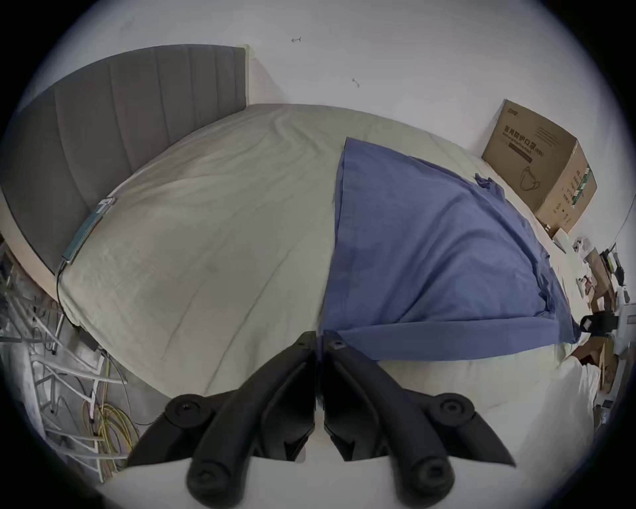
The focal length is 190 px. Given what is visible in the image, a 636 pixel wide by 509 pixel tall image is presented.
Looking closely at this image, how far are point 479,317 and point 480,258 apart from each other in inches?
3.67

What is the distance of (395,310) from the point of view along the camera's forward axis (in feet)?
0.512

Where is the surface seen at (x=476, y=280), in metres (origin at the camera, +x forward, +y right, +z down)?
(0.175, 0.191, 0.030)

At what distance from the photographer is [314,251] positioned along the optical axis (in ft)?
0.626

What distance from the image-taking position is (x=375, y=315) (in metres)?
0.151

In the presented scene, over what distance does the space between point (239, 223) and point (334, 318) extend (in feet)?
0.483

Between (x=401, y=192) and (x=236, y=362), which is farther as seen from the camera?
(x=401, y=192)

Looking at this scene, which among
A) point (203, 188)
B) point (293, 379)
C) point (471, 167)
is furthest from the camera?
point (471, 167)

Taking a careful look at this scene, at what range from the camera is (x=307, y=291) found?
0.526ft

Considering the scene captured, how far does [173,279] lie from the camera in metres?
0.148

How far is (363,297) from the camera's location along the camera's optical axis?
161 millimetres

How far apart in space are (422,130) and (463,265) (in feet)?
3.340

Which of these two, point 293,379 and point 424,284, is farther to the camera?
point 424,284

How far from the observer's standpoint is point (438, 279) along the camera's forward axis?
0.570 feet

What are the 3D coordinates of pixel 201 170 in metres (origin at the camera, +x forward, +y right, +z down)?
(0.282, -0.214, -0.157)

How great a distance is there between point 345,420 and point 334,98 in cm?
116.9

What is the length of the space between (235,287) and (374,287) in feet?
0.412

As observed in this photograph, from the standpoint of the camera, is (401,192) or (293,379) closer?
(293,379)

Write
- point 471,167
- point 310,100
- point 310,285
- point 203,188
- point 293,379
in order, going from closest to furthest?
1. point 293,379
2. point 310,285
3. point 203,188
4. point 471,167
5. point 310,100

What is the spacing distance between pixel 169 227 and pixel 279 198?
5.94 inches

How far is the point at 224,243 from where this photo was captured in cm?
18.3

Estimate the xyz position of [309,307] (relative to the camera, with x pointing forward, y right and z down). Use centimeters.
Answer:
(15.1, -0.7, 4.2)

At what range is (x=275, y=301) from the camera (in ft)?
0.496
